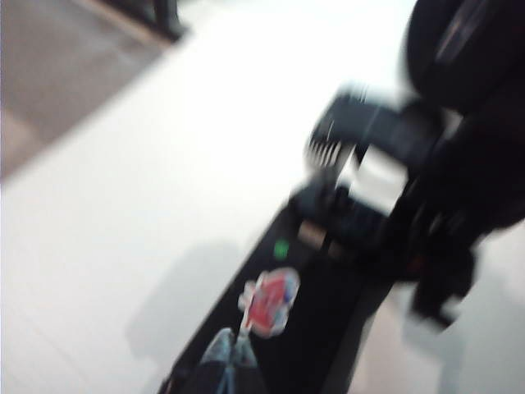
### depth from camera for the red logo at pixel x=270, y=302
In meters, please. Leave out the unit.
0.246

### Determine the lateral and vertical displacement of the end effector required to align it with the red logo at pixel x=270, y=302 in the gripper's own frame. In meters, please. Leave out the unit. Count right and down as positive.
[0.009, 0.100]

